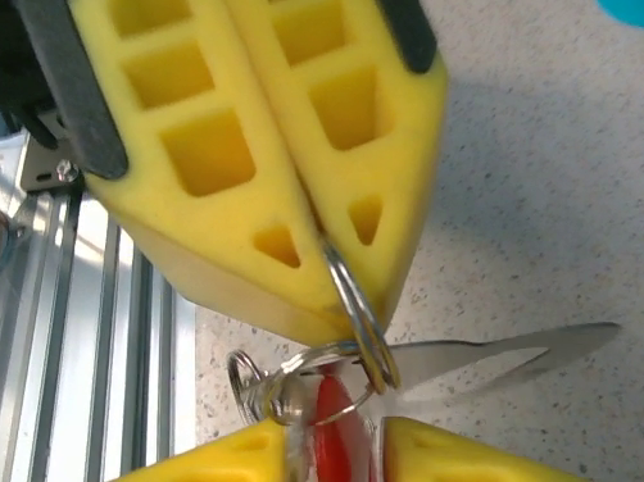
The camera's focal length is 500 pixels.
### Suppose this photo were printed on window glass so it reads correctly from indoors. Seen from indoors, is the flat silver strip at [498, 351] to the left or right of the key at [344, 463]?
right

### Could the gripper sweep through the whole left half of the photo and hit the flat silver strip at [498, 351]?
no

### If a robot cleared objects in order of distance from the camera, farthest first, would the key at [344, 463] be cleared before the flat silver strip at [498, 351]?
no

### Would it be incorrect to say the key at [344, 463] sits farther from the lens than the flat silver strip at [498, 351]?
yes

